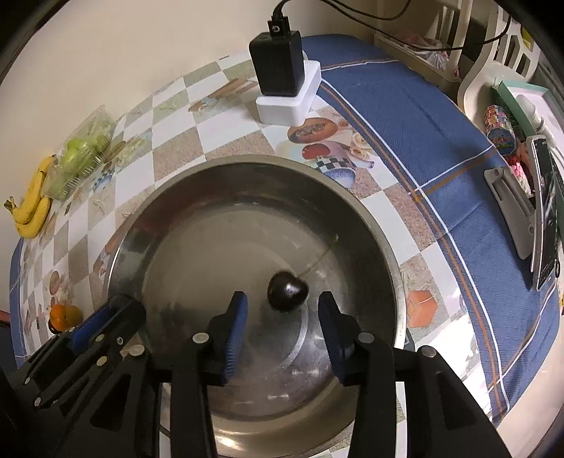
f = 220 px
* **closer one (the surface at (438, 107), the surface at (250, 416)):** the surface at (250, 416)
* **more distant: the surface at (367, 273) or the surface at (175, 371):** the surface at (367, 273)
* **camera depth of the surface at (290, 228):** 16.9 centimeters
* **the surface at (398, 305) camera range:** 11.1 centimeters
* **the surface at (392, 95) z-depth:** 20.8 centimeters
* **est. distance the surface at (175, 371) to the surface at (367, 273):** 12.5 centimeters
